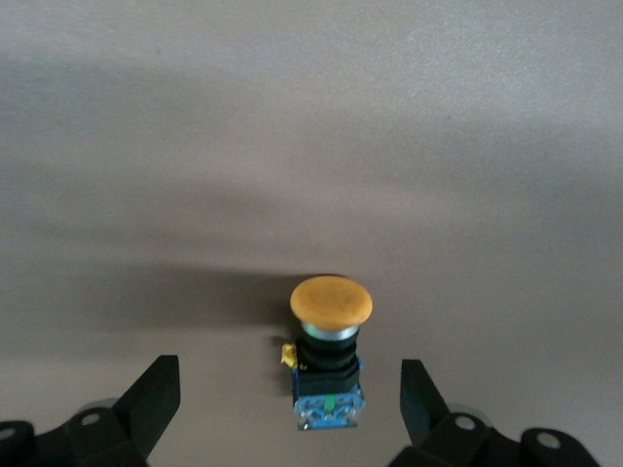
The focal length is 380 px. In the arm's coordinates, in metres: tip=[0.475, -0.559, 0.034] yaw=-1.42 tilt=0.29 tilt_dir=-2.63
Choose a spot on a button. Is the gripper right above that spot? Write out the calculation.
Button: pixel (328, 376)
Where the gripper would land: (288, 344)
Gap right in the picture ≈ 0.018 m
Gap up in the picture ≈ -0.006 m
Picture right, in the arm's axes = (cos(yaw), sin(yaw)) = (cos(-1.42), sin(-1.42)) = (0.150, -0.989)
Picture up, in the arm's axes = (-sin(yaw), cos(yaw)) = (0.989, 0.150)
Move = gap right × picture right + gap up × picture up = 0.018 × (0.150, -0.989) + (-0.006) × (0.989, 0.150) = (-0.003, -0.019) m
Goal = tip + move = (0.475, -0.559) + (-0.003, -0.019) = (0.472, -0.578) m
Distance to move = √((-0.003)² + (-0.019)²) = 0.019 m
Lined up (within 0.02 m)? 0.019 < 0.02, so yes
